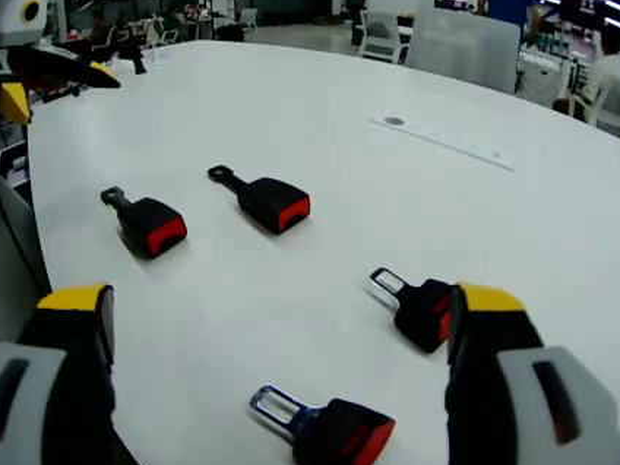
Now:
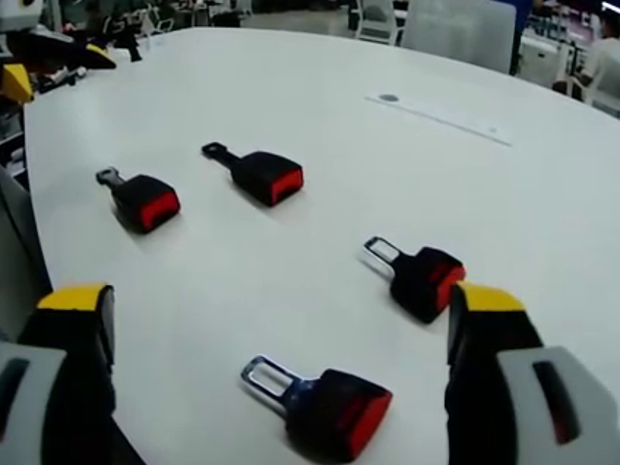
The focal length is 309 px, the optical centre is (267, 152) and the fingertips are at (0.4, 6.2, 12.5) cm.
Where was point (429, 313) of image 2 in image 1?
[431, 343]
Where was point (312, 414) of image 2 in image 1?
[318, 440]
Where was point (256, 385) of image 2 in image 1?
[264, 412]
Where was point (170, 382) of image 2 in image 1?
[177, 405]
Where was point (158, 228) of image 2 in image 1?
[165, 254]
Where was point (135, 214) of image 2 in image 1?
[142, 239]
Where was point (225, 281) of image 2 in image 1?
[232, 308]
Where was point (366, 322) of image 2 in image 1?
[370, 351]
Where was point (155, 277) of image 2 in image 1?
[162, 301]
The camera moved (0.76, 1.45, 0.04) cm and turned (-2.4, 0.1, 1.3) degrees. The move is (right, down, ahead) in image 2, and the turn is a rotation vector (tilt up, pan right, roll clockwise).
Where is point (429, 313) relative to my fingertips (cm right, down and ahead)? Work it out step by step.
Same point in image 1: (431, 343)
Lens distortion: too large to triangulate
Depth by eye ≈ 17.0 cm
Right of the camera ≈ 11.1 cm
Down from the camera ≈ 11.0 cm
From the fingertips = (right, down, depth) − fingertips = (11.1, 11.0, 17.0) − (0.4, 6.2, 12.5) = (10.7, 4.8, 4.5) cm
Would the fingertips close on that exact spot? no
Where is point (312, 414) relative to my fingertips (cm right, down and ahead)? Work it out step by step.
Same point in image 1: (318, 440)
Lens distortion: too large to triangulate
Depth by eye ≈ 11.5 cm
Right of the camera ≈ 2.3 cm
Down from the camera ≈ 13.4 cm
From the fingertips = (right, down, depth) − fingertips = (2.3, 13.4, 11.5) − (0.4, 6.2, 12.5) = (1.9, 7.2, -1.0) cm
Would the fingertips close on that exact spot? no
